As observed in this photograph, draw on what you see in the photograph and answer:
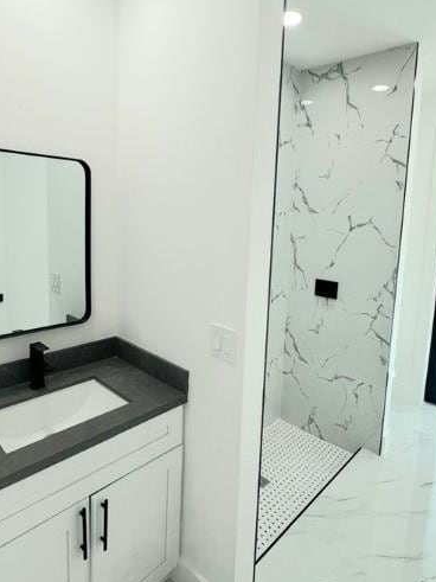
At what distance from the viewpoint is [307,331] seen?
2.90m

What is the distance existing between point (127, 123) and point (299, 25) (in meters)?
1.14

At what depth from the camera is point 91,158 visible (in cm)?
173

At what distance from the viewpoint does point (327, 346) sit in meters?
2.81

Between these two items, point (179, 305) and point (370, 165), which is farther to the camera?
point (370, 165)

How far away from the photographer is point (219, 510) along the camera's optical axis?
1.55 m

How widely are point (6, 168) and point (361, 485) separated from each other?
2624 millimetres

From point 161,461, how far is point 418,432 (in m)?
2.33

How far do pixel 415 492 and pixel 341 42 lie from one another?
2781 mm

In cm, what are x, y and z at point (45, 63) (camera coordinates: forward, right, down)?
(151, -73, -97)

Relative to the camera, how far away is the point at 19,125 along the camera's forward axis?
1494 millimetres

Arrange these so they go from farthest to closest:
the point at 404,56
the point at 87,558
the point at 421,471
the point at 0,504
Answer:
1. the point at 421,471
2. the point at 404,56
3. the point at 87,558
4. the point at 0,504

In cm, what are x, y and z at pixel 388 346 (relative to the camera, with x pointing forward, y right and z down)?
(252, 113, 35)

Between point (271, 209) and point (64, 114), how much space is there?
3.42 ft

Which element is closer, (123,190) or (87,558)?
(87,558)

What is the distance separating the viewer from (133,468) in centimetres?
149

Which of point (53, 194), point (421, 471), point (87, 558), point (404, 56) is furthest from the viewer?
point (421, 471)

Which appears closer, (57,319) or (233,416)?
(233,416)

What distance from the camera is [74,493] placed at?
4.34ft

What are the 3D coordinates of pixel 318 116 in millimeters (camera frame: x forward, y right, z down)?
(2569, 720, -1261)

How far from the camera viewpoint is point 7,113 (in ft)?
4.77

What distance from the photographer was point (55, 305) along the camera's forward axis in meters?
1.76

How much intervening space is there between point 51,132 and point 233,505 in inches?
66.4
